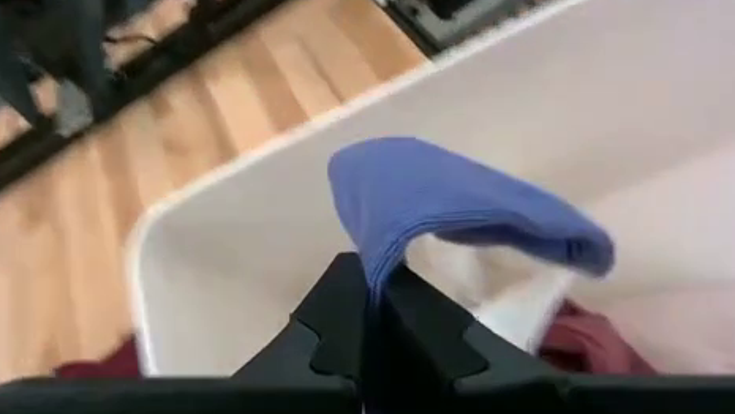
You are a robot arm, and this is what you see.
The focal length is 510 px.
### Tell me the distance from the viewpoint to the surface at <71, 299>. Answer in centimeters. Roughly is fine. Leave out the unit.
54

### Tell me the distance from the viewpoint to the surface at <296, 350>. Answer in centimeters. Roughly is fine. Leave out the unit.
7

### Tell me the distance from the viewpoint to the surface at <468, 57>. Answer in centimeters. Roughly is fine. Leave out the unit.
20

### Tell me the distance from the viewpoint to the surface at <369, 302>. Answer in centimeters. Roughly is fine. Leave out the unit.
9

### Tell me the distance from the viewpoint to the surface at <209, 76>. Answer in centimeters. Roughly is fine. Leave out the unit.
65

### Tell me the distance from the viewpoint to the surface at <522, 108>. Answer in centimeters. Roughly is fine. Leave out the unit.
24

